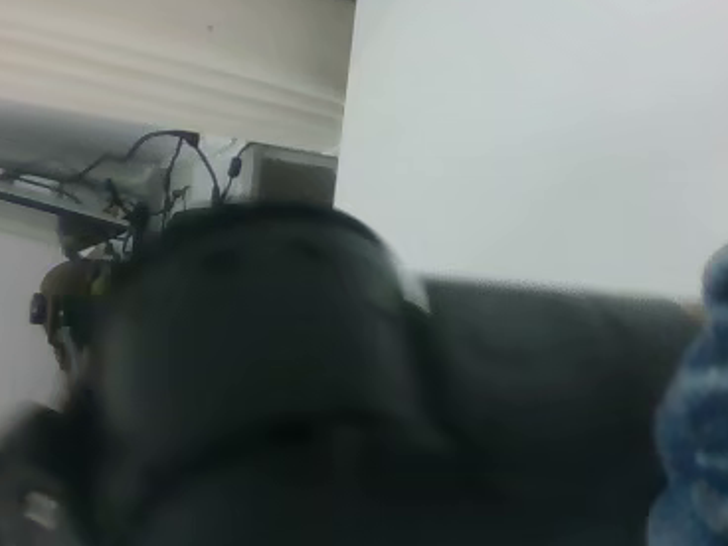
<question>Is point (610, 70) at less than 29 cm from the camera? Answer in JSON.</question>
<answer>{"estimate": false}</answer>
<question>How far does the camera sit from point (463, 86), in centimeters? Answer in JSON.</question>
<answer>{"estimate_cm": 74.4}</answer>
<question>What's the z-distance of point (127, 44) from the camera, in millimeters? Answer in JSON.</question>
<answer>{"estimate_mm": 993}</answer>
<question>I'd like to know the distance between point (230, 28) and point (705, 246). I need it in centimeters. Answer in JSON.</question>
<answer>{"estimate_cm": 61.5}</answer>
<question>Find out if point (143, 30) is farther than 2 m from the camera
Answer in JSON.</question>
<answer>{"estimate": false}</answer>
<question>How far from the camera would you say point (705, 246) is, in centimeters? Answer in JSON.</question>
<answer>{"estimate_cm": 50.0}</answer>
